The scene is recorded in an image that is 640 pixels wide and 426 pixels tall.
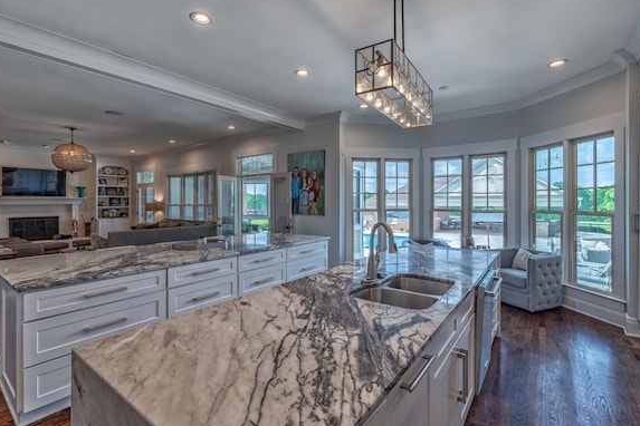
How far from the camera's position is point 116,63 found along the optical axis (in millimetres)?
3085

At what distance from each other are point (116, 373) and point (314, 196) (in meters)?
4.52

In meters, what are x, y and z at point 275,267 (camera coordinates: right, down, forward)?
(-0.49, 0.59, 3.43)

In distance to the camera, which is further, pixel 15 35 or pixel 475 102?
pixel 475 102

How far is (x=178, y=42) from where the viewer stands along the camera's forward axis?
2.84 meters

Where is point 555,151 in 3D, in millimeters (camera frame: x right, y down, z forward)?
(3165, -834, 4297)

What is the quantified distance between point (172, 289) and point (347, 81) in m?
2.98

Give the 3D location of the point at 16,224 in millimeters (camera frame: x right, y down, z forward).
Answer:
(-7387, 284, 7546)

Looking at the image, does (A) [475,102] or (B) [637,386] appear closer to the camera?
(B) [637,386]

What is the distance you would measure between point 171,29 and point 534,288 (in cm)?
475

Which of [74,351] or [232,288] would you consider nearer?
[74,351]

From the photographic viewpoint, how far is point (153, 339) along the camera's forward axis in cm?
113

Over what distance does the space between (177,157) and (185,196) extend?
3.47 ft

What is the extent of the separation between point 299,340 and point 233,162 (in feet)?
19.3

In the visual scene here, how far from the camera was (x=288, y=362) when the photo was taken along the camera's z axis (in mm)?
966

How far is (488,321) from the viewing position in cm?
214

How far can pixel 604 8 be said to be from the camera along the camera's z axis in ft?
8.05

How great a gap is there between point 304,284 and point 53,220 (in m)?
9.36

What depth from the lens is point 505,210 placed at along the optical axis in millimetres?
4825

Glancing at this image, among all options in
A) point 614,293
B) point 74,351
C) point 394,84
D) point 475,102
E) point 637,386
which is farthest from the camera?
point 475,102

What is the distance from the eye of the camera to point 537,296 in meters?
3.92

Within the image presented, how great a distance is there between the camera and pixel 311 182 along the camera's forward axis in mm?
5362

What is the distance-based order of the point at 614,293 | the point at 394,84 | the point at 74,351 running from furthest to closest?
the point at 614,293 → the point at 394,84 → the point at 74,351
